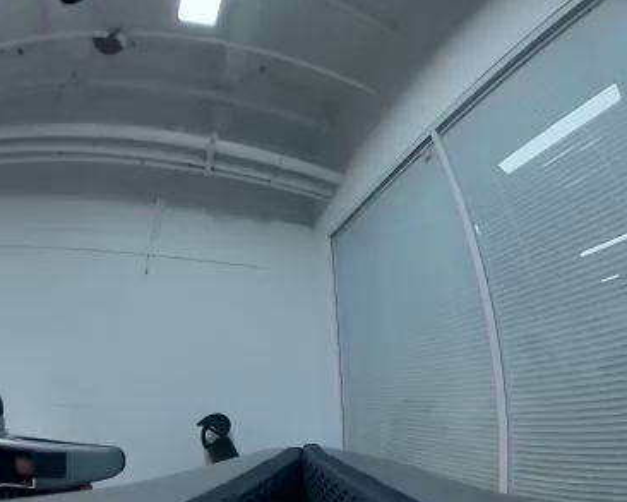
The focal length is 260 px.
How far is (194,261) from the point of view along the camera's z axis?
2070 mm

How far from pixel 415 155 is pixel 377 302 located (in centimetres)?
95.7

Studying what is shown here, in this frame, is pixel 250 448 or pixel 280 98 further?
pixel 280 98

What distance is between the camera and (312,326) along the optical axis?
2.170m

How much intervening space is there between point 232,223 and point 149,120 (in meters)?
1.419

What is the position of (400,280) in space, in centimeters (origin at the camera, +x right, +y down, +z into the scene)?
(51.3, 16.0, 149.8)

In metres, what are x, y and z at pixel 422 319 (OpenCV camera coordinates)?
(0.575, 0.340, 1.271)

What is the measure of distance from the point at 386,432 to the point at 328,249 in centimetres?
158.6

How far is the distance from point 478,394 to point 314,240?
203.8 centimetres

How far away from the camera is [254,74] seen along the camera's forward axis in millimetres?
2504

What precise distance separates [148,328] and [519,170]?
2390 mm

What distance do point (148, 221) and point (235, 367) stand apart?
1487mm

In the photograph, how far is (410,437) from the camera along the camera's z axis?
1.089 meters

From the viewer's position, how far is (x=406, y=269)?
4.819 feet

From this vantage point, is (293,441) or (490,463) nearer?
(490,463)

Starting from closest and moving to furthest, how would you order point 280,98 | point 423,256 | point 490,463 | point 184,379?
1. point 490,463
2. point 423,256
3. point 184,379
4. point 280,98

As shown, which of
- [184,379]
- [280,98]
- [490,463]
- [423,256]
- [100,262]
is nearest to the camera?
[490,463]

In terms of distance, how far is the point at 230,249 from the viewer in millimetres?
2260

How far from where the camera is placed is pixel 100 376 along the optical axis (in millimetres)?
1352

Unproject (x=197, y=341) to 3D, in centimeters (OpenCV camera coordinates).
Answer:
(-87.9, 65.9, 175.6)

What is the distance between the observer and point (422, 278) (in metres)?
1.347

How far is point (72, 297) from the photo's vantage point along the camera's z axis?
60.43 inches

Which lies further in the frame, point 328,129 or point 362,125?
point 328,129
